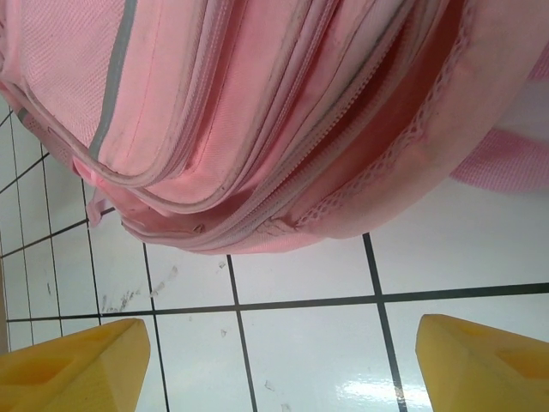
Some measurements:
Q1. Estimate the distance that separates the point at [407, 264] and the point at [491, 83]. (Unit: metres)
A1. 0.090 m

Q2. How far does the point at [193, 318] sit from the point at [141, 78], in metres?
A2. That's roughly 0.174 m.

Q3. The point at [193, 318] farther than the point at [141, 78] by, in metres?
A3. That's about 0.099 m.

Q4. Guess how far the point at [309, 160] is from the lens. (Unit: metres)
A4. 0.140 m from the camera.

